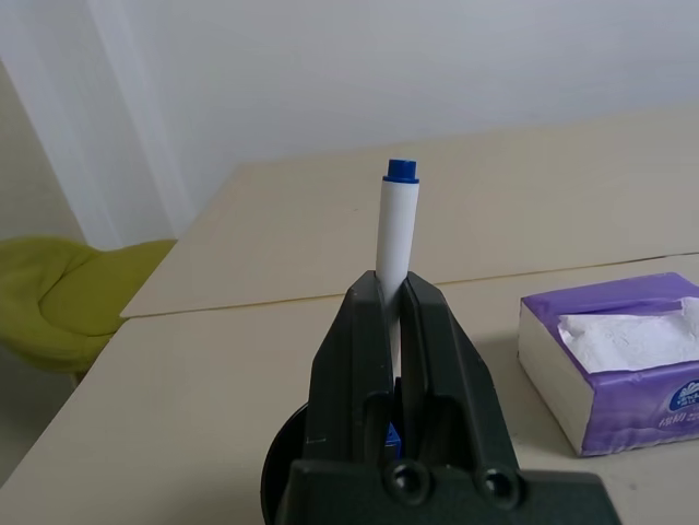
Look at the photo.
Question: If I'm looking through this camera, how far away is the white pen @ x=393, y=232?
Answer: 11.9 cm

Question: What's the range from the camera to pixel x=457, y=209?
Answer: 54.7 cm

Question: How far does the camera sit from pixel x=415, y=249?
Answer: 47.8 cm

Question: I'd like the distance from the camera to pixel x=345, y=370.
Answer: 8.7 cm

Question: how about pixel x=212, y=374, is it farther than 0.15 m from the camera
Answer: Yes

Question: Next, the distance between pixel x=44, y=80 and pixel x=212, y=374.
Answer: 107.7 cm

